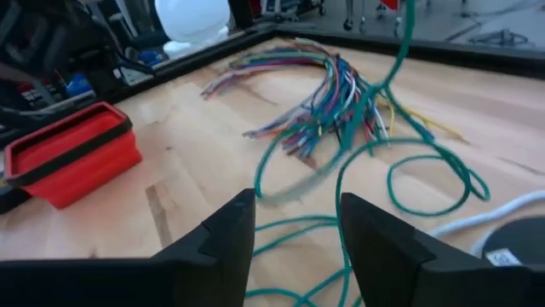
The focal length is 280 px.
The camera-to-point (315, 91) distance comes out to 13.4 inches.
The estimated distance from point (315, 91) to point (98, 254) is 10.9 inches.
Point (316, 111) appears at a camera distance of 11.0 inches.
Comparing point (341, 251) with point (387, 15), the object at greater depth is point (387, 15).
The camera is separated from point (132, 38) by 112.7 inches.
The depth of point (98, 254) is 8.4 inches.
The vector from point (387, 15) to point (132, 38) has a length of 106.0 inches.
